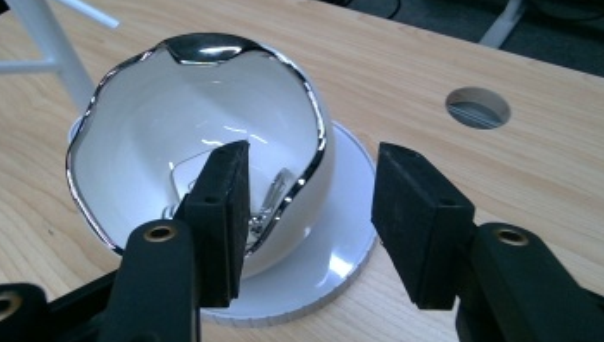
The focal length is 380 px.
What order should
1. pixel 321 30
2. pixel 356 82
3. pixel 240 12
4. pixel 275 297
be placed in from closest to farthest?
pixel 275 297 → pixel 356 82 → pixel 321 30 → pixel 240 12

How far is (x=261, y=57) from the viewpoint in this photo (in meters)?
0.187

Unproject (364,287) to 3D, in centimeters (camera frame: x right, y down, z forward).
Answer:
(3.7, 6.9, 22.6)

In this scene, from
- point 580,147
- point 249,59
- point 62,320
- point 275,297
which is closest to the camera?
point 62,320

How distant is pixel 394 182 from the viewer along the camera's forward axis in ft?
0.307

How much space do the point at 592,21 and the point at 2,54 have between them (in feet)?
6.001

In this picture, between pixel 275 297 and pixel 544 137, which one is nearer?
pixel 275 297

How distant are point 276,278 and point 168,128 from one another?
118 mm

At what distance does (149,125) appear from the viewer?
0.761ft

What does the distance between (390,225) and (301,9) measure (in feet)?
1.227

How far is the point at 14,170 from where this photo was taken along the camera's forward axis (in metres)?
0.293

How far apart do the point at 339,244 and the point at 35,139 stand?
27.8 centimetres

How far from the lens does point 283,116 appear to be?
0.697ft

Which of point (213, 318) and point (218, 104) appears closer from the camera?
point (213, 318)

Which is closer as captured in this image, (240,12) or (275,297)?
(275,297)

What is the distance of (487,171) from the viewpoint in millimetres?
273

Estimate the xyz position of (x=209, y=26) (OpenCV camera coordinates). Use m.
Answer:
(-0.102, -0.159, 0.403)

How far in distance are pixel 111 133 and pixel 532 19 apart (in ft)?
5.597

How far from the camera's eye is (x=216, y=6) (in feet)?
1.408

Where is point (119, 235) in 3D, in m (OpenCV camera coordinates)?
(-0.090, 0.032, 0.181)

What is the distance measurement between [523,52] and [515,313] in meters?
1.563

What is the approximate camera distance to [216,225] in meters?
0.075

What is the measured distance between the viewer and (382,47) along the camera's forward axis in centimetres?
36.6
